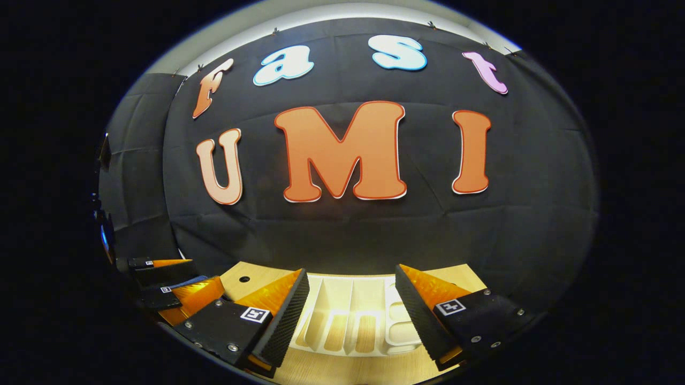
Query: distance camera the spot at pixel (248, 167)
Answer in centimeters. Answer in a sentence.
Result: The distance from the camera to the spot at pixel (248, 167) is 47.4 cm.
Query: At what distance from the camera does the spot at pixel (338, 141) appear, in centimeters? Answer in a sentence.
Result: The range from the camera to the spot at pixel (338, 141) is 40.3 cm.
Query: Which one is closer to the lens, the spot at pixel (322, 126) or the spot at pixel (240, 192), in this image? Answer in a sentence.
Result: In the depth comparison of the spot at pixel (322, 126) and the spot at pixel (240, 192), the closer one is the spot at pixel (322, 126).
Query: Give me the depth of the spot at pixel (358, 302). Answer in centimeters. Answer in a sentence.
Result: The estimated depth of the spot at pixel (358, 302) from the camera is 36.9 cm.
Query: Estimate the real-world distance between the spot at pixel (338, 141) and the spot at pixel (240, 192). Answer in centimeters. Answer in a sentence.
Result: As the crow flies, the spot at pixel (338, 141) to the spot at pixel (240, 192) is 37.6 cm.
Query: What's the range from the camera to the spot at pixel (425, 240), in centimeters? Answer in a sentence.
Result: From the viewpoint of this photo, the spot at pixel (425, 240) is 47.9 cm away.
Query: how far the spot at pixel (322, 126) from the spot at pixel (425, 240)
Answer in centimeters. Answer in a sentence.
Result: distance from the spot at pixel (322, 126) to the spot at pixel (425, 240) is roughly 47.9 cm
